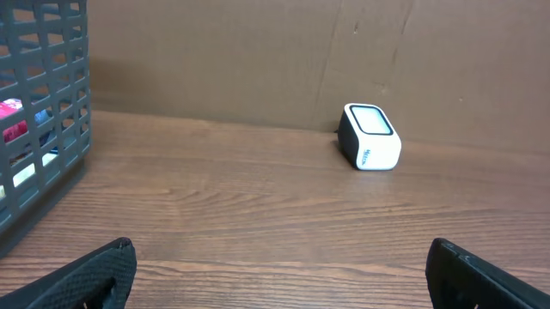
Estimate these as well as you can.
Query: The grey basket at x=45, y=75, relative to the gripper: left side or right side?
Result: Left.
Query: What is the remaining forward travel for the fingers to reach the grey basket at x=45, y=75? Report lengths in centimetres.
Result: Approximately 21.5 cm.
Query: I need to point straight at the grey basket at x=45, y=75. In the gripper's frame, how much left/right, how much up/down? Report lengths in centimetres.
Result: 23.3 cm to the left, then 2.1 cm up.
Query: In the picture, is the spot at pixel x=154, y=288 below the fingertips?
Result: Yes.
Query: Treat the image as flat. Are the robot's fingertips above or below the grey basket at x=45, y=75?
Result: Below.
